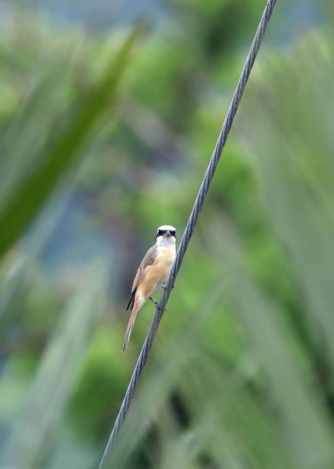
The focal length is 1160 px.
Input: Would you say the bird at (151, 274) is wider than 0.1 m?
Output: No.
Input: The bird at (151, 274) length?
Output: 0.18 m.
